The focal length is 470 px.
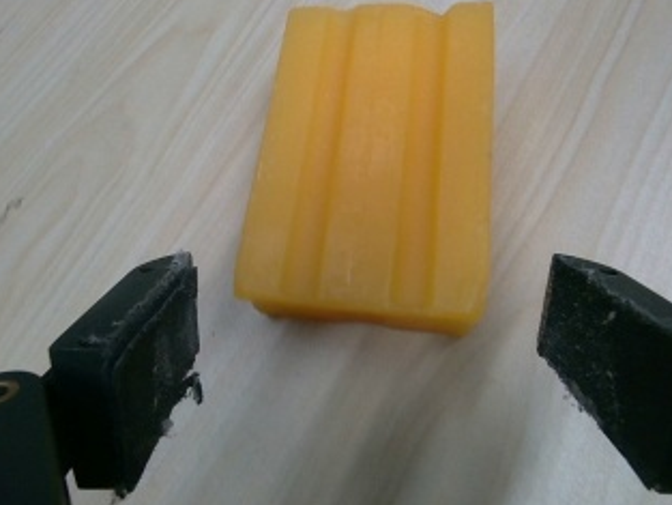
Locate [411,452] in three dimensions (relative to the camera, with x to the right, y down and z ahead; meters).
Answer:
(0.022, 0.060, 0.139)

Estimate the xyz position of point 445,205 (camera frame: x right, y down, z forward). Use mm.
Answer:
(30, -13, 130)

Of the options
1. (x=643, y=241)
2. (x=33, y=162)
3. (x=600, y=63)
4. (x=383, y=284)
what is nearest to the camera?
(x=383, y=284)

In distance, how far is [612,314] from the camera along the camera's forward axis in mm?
77

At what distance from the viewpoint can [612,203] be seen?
6.11 inches

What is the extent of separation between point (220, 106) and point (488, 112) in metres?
0.110

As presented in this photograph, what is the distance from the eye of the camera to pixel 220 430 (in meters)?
0.149

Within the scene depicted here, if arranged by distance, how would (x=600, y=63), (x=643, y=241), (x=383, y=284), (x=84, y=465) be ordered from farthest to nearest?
(x=600, y=63) → (x=643, y=241) → (x=383, y=284) → (x=84, y=465)

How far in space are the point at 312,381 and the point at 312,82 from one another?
0.096 metres

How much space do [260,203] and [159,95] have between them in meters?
0.097

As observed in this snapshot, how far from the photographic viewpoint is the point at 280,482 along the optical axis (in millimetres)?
142

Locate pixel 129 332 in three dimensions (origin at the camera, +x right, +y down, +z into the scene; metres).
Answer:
(-0.030, 0.012, 0.068)

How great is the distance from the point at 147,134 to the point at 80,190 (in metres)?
0.035

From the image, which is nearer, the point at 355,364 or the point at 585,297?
the point at 585,297

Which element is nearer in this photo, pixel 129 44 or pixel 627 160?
pixel 627 160

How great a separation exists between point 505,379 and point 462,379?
0.50 inches

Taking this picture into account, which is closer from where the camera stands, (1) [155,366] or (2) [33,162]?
(1) [155,366]

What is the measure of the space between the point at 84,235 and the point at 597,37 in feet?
0.696

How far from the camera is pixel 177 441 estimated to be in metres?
0.150

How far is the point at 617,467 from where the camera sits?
0.131m

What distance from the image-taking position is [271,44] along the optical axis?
7.88 inches

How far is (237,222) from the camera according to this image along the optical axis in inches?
6.82

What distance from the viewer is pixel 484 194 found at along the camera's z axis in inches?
5.11
